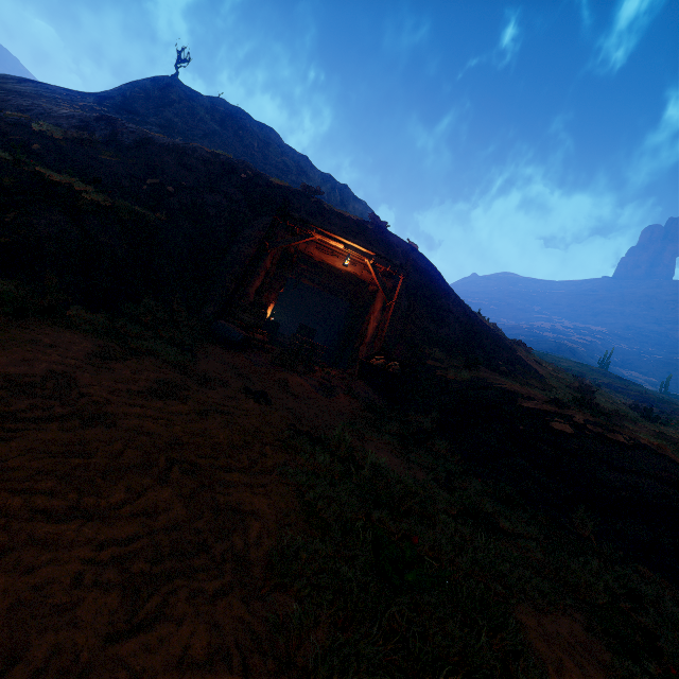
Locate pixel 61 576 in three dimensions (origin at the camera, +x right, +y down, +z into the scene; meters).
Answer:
(-1.32, 1.13, 1.61)

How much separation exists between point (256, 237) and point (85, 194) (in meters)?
5.73

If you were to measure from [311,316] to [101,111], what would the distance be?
76.1 feet

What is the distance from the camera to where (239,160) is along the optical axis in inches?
697

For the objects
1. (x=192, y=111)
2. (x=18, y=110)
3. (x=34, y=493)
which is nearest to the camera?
(x=34, y=493)

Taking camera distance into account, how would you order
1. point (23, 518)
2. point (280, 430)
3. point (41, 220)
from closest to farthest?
point (23, 518)
point (280, 430)
point (41, 220)

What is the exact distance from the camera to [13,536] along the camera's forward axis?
1708mm

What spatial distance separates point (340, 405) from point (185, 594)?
7193 millimetres

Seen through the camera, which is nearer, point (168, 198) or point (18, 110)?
point (168, 198)

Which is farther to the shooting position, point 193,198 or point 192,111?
point 192,111

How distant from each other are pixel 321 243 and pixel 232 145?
97.1 feet

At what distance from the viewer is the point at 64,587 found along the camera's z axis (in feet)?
5.17

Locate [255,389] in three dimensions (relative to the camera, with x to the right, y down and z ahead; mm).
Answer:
(-1730, 1034, 6965)

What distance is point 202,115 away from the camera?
35656 millimetres

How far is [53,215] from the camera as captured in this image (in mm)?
7461

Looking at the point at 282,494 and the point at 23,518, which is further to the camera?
the point at 282,494

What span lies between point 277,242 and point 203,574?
420 inches

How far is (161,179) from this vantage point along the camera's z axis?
14.0 m

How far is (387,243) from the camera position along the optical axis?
667 inches

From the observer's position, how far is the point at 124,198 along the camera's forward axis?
11391 mm

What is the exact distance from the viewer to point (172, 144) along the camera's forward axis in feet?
54.3

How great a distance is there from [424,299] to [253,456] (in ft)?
41.7

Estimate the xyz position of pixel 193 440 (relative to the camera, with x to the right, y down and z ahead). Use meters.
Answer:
(-1.52, 1.05, 3.53)
